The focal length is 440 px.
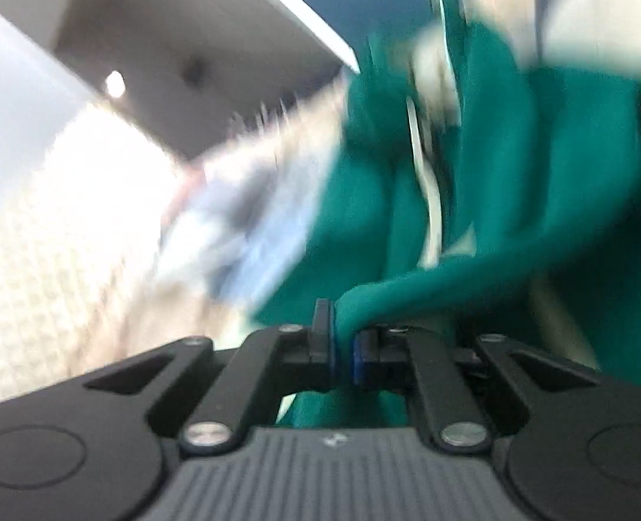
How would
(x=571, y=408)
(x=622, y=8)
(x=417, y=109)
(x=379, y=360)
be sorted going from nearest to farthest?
(x=571, y=408)
(x=379, y=360)
(x=622, y=8)
(x=417, y=109)

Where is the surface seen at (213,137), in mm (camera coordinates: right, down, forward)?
(-424, -474, 1646)

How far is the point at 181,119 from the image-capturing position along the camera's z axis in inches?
62.01

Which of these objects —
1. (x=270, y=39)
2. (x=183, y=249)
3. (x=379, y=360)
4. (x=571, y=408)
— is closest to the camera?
(x=571, y=408)

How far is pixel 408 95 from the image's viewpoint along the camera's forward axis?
18.40 inches

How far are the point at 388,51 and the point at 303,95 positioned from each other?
121.4cm

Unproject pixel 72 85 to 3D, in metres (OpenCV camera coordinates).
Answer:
(-0.934, -0.619, 1.357)

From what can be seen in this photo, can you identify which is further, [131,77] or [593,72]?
[131,77]

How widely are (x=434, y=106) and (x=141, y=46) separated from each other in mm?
1572

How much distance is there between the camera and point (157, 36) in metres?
1.540

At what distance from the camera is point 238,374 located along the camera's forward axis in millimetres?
79

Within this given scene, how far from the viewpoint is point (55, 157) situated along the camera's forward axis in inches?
45.69

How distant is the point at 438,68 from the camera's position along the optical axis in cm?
43.1

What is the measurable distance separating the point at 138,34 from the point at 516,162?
1768 millimetres

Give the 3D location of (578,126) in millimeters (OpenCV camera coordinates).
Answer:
(183, -91, 263)

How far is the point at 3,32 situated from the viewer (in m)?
1.186

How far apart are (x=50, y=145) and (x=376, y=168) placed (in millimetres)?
1255

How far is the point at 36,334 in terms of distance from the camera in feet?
3.190

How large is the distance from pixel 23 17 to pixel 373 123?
57.94 inches

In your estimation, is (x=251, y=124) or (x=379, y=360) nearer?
(x=379, y=360)

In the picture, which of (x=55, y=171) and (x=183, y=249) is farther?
(x=55, y=171)

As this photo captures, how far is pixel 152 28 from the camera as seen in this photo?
1507mm

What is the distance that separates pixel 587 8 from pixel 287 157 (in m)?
0.721
